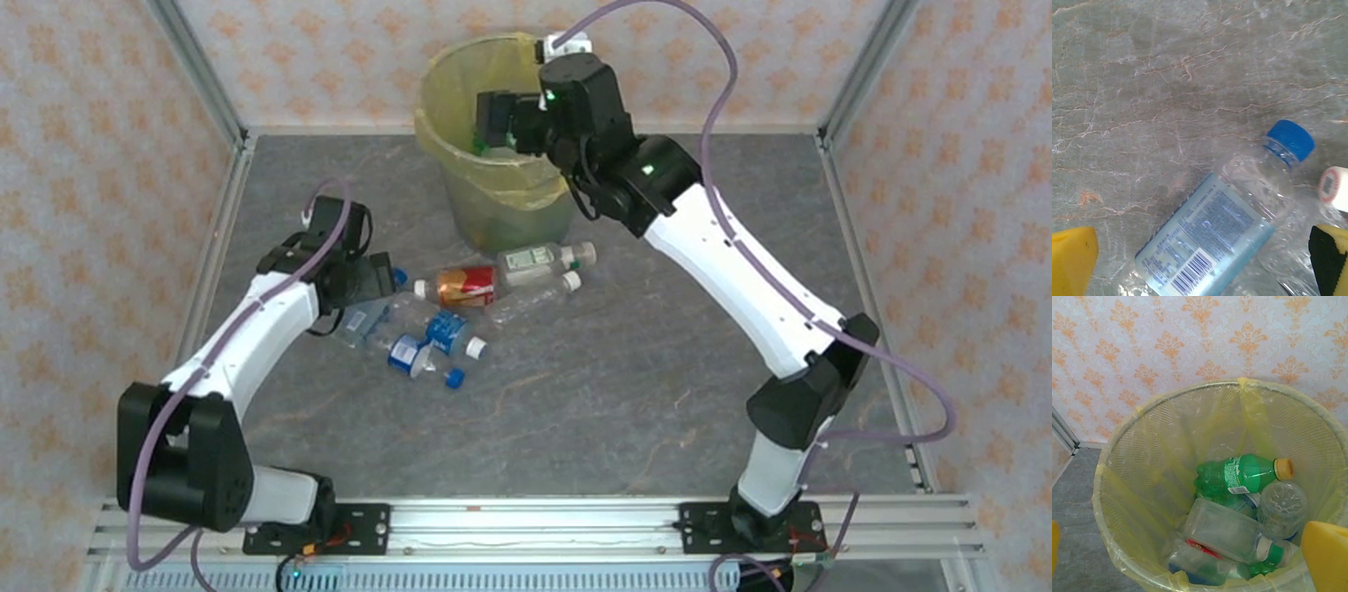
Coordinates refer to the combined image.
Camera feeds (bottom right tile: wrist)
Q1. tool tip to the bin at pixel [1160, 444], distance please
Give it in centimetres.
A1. approximately 27.3cm

